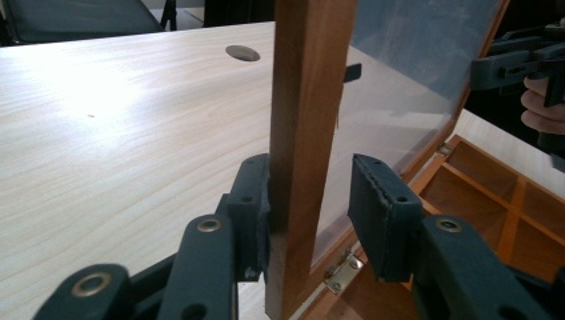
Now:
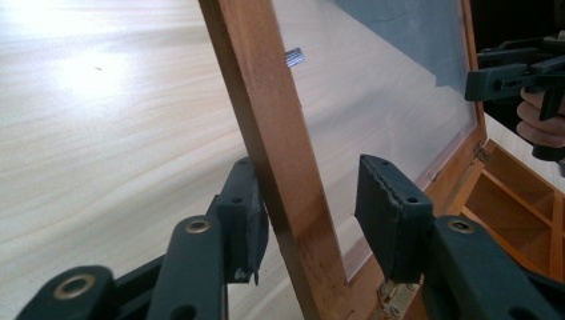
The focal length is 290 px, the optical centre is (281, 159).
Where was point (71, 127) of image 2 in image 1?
[67, 171]
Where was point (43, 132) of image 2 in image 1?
[43, 178]
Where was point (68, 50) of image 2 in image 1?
[65, 102]
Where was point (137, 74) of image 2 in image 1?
[127, 116]
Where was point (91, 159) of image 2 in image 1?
[85, 198]
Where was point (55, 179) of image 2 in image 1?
[54, 219]
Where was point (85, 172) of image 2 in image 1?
[80, 210]
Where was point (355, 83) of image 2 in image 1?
hidden
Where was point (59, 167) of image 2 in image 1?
[57, 208]
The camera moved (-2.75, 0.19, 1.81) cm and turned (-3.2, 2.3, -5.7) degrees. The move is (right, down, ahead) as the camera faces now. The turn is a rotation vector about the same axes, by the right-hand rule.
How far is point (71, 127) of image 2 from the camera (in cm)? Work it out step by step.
Same point in image 1: (67, 171)
Lens distortion: small
With the camera's turn undone = (67, 171) rotated by (3.2, -2.3, 5.7) degrees = (49, 132)
Parallax in x = 49 − 71 = -22 px
Pixels from centre = 49 − 281 = -232 px
Depth = (focal length × move right − pixels from centre × move ahead) / parallax = (290 × (-2.75) − (-232) × 1.81) / (-22) = (-797.5 − (-419.92)) / (-22) = -377.58 / (-22) = 17.2 cm
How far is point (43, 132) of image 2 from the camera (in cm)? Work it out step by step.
Same point in image 1: (43, 178)
Lens distortion: small
With the camera's turn undone = (43, 178) rotated by (3.2, -2.3, 5.7) degrees = (23, 137)
Parallax in x = 23 − 43 = -20 px
Pixels from centre = 23 − 281 = -258 px
Depth = (focal length × move right − pixels from centre × move ahead) / parallax = (290 × (-2.75) − (-258) × 1.81) / (-20) = (-797.5 − (-466.98)) / (-20) = -330.52 / (-20) = 16.5 cm
